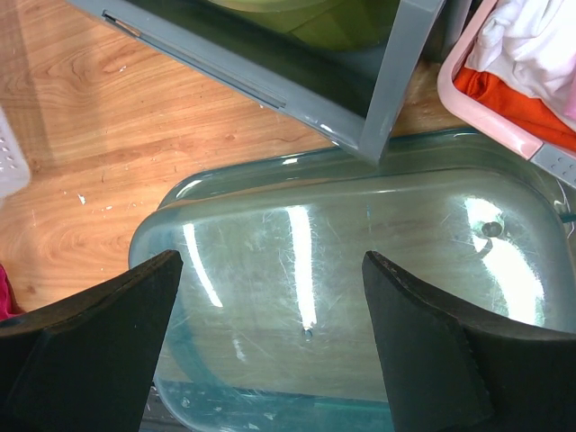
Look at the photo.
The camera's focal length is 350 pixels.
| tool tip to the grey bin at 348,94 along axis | 5in |
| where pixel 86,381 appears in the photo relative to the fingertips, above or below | below |
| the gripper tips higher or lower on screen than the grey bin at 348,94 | lower |
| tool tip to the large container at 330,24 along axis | 5in |
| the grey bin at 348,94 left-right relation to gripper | right |
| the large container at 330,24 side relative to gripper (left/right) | right |
